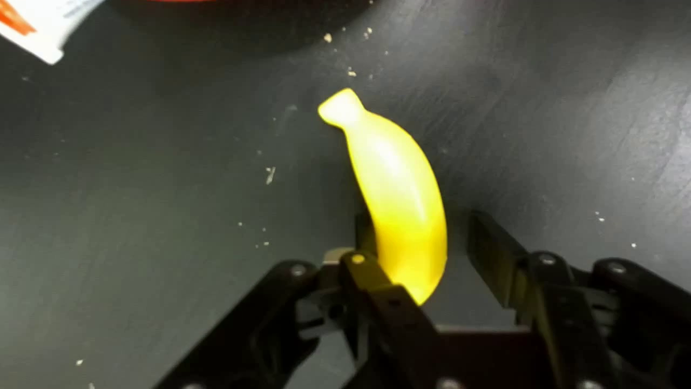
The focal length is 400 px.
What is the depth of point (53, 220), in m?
0.201
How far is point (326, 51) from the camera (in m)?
0.160
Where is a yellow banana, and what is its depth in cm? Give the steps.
Pixel: (402, 184)
Edges: (365, 203), (434, 176)
Size in pixels = √((434 − 365)² + (203 − 176)²) = 74 px
Actual size ≈ 2.8 cm
Distance = focal length × actual size / size in pixels = 400 × 2.8 / 74 = 15.1 cm
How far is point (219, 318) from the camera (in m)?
0.207
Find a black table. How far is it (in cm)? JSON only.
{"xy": [162, 216], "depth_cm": 19.3}
